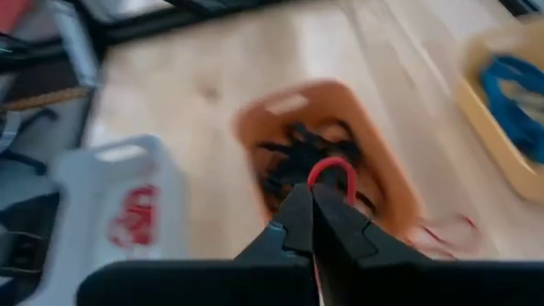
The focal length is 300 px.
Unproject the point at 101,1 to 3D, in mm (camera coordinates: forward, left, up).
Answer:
(597, 343, 306)

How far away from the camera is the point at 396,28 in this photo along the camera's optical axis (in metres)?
0.479

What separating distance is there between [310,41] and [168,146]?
291mm

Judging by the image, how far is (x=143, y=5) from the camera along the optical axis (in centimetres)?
64.1

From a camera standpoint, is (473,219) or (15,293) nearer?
(473,219)

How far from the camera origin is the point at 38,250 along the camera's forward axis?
37.7cm

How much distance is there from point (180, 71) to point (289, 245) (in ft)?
1.716

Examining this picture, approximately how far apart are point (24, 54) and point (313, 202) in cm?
79.0

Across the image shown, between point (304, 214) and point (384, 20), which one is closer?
point (304, 214)

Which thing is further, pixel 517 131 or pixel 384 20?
pixel 384 20

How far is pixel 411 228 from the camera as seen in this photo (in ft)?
0.822

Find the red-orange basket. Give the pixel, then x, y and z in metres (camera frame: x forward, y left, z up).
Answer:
(385,158), at (0.302, -0.117, -0.006)

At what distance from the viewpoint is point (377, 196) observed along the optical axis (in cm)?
33.6

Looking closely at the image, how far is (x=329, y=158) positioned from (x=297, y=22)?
0.314 m

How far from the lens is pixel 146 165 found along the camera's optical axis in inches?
15.91

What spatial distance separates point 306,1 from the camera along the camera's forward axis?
0.563 metres

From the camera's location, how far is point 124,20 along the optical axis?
2.032ft

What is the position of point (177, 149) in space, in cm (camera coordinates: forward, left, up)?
(44.1, 14.0, 0.5)
